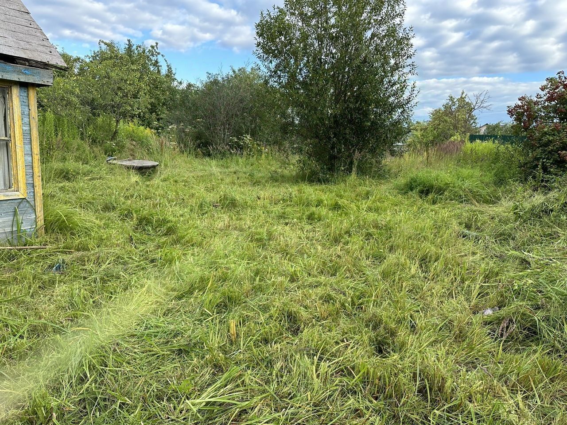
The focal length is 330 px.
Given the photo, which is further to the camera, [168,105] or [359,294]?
[168,105]

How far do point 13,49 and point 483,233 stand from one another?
200 inches

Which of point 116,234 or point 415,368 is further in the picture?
point 116,234

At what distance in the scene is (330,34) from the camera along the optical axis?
6730mm

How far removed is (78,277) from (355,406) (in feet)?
7.98

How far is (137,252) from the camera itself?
3.30m

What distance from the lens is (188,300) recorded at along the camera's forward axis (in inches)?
96.7

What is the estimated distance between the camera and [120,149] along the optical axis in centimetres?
869

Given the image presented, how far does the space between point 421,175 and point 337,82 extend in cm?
264

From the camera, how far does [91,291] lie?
8.50 feet

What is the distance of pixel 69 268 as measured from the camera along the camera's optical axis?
293cm

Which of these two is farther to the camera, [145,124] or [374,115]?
[145,124]

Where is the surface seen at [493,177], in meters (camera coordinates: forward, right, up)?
(6.14, 3.89, 0.65)

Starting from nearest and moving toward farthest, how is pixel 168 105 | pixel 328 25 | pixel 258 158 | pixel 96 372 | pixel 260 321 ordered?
1. pixel 96 372
2. pixel 260 321
3. pixel 328 25
4. pixel 258 158
5. pixel 168 105

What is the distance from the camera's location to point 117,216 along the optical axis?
4.20 meters

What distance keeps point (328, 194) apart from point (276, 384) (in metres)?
4.07

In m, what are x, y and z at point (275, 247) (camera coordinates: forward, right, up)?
(3.52, -0.09, -0.37)

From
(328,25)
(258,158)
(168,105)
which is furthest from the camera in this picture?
(168,105)

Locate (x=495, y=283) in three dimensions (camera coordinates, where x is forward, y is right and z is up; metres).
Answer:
(2.73, 1.75, -0.59)

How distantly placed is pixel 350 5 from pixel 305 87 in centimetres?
177

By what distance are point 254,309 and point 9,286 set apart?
6.22 feet

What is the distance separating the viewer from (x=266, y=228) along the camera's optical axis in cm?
407

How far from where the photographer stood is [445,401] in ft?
5.42
